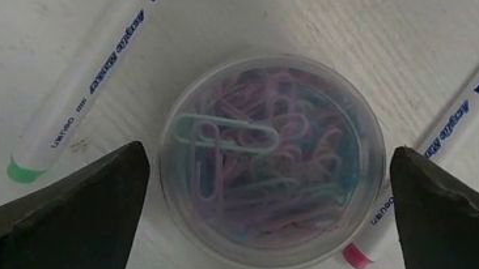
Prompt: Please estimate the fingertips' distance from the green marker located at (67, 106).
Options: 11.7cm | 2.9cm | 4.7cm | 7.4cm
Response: 7.4cm

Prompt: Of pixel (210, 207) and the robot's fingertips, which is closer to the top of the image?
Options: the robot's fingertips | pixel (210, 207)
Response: the robot's fingertips

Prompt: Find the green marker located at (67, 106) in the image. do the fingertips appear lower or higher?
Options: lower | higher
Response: lower

